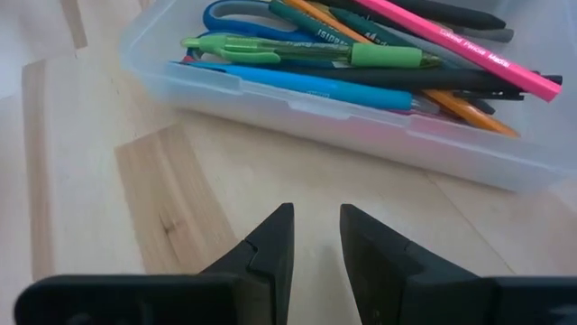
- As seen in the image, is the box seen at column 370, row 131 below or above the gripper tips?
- above
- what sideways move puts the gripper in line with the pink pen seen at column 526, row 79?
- right 9.2 cm
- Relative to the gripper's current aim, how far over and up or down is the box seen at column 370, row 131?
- right 2.5 cm, then up 2.5 cm
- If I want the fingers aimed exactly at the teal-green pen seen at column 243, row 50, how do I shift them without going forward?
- left 3.6 cm, then up 5.8 cm
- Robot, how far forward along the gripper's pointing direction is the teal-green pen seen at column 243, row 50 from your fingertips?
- approx. 7.7 cm
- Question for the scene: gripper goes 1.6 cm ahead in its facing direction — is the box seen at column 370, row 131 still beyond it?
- yes
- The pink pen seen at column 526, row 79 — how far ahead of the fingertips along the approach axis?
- approx. 3.5 cm
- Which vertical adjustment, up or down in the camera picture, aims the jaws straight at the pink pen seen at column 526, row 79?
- up
